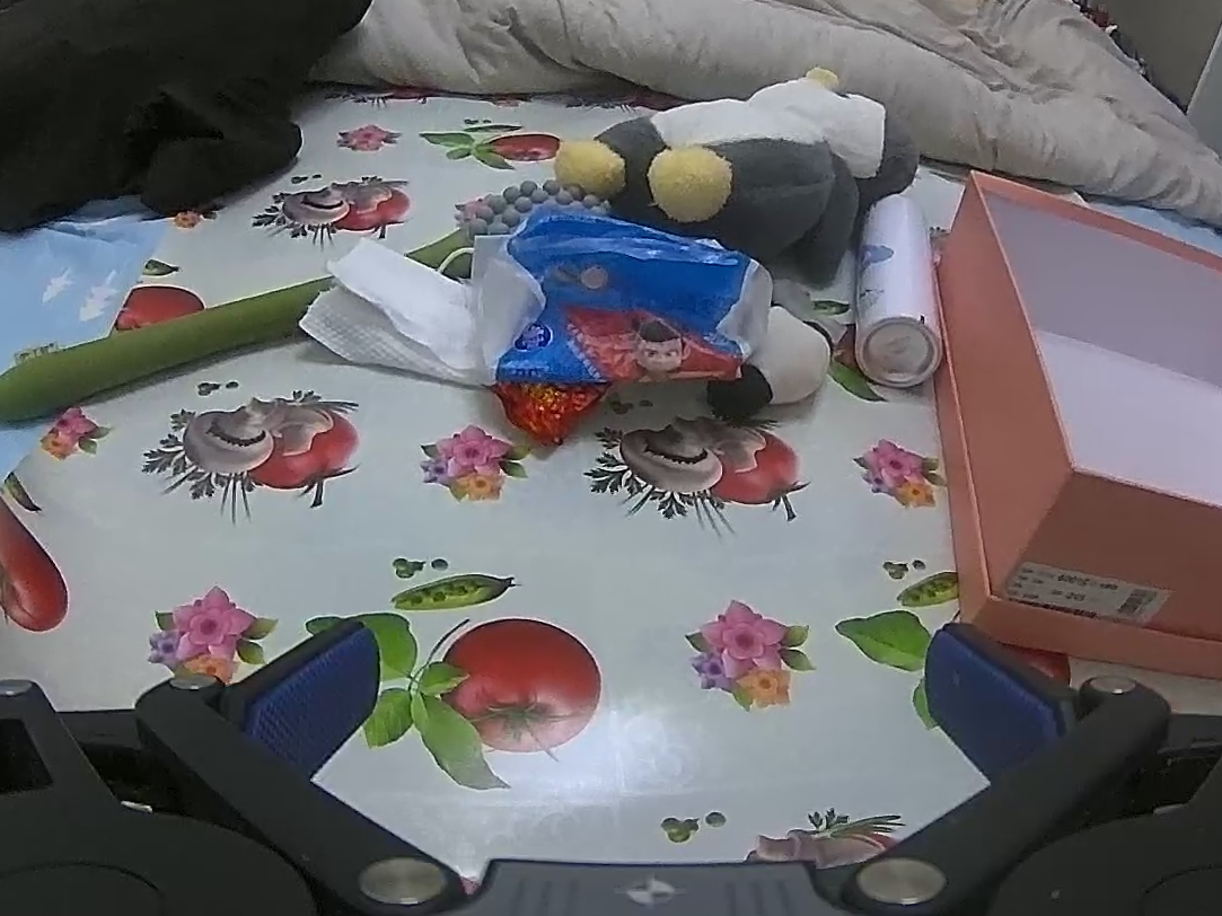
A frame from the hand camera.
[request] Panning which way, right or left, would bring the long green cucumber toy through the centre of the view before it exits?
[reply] left
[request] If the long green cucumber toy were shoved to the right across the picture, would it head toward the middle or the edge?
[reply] the middle
